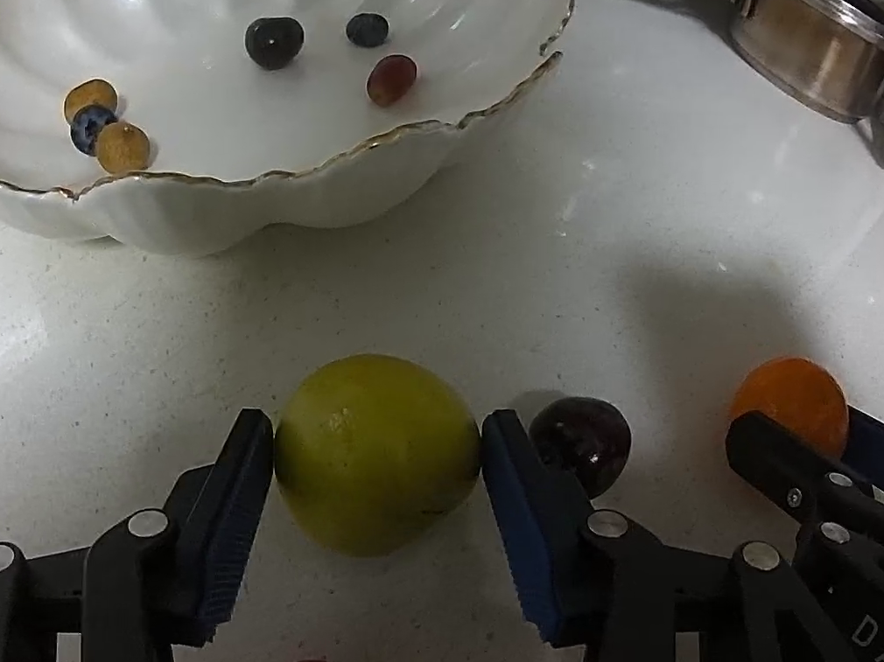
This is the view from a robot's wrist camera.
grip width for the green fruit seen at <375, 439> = 1.7 inches
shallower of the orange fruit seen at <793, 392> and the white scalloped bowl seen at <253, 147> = The orange fruit
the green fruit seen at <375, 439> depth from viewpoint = 4.1 inches
